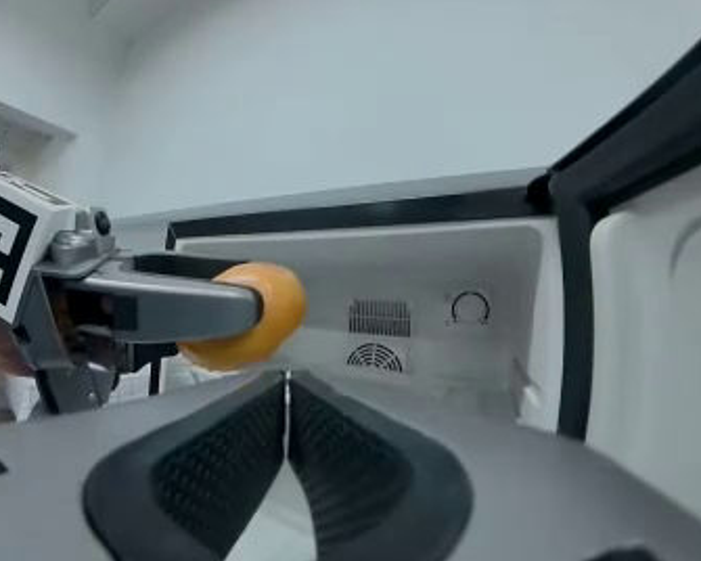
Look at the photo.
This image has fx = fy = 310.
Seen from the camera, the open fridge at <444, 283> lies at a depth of 43.1 cm.
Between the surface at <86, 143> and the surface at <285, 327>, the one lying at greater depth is the surface at <86, 143>.
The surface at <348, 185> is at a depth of 97.5 cm.
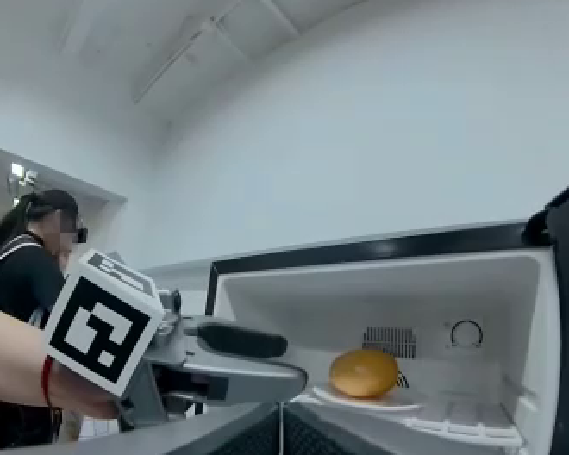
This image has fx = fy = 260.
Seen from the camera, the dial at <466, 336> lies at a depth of 31.9 cm.
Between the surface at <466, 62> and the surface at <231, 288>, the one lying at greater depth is the surface at <466, 62>.
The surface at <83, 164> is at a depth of 208.7 cm.
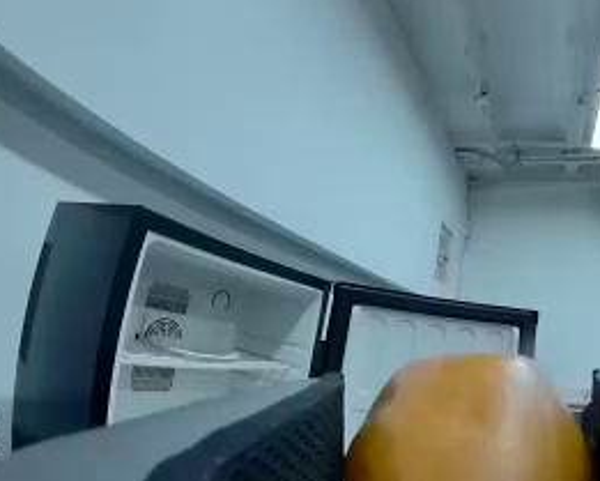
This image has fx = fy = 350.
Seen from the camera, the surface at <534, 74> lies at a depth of 205.9 cm.
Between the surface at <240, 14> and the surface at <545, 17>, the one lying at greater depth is the surface at <545, 17>.
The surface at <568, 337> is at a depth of 251.2 cm.
